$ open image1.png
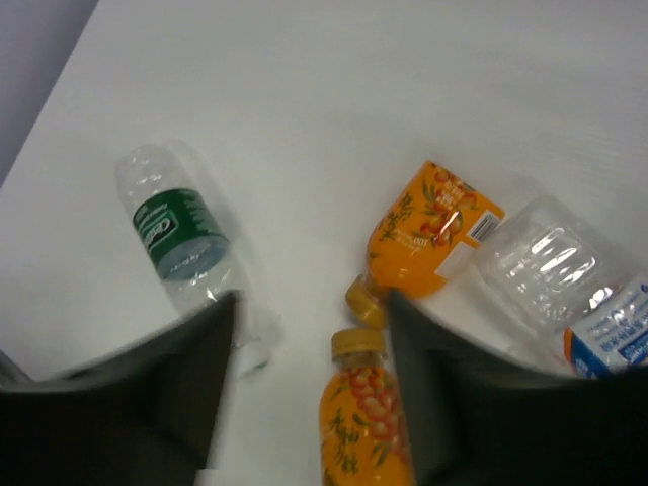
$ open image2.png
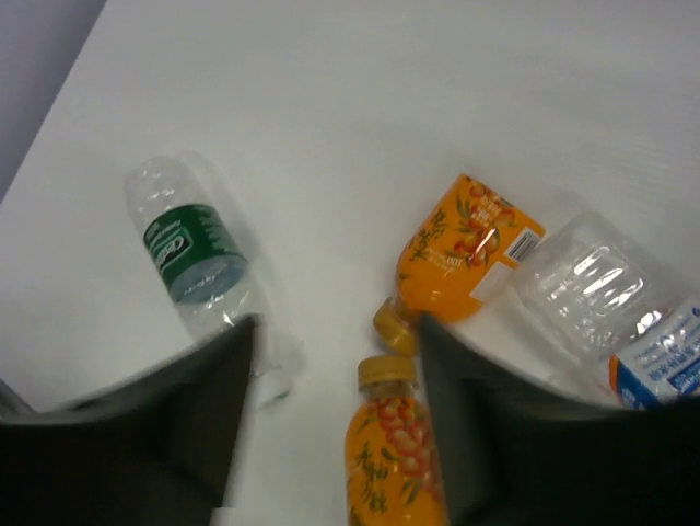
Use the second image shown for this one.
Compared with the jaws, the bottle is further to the right in the image.
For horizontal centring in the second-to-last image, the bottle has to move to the left.
